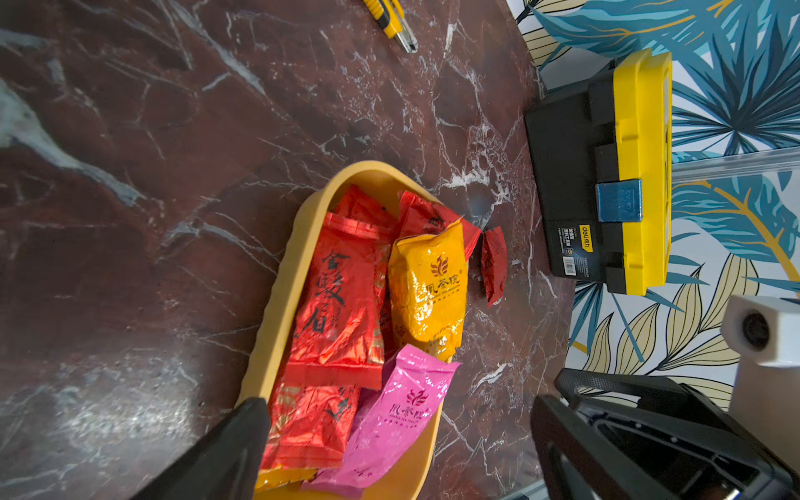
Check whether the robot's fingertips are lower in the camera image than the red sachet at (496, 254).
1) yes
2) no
1
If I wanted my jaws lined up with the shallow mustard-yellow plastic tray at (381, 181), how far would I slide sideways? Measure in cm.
1.2 cm to the left.
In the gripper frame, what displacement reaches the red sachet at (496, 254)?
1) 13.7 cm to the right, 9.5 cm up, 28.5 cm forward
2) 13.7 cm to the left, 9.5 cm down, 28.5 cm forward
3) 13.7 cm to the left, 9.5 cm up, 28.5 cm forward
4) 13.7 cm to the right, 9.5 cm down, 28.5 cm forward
4
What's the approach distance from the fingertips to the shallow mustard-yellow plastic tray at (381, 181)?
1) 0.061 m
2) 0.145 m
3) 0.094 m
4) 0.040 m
2
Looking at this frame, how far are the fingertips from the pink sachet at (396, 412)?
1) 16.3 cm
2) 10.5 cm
2
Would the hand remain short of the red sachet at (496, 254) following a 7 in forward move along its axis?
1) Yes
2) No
1
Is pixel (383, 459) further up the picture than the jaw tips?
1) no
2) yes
1
